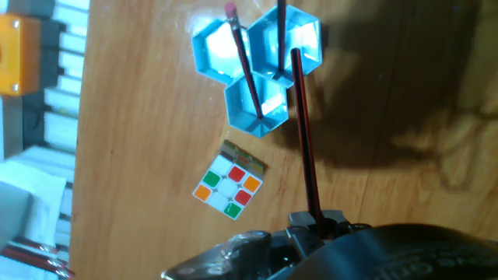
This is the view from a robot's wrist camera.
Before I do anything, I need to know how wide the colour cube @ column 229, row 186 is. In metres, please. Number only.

0.055

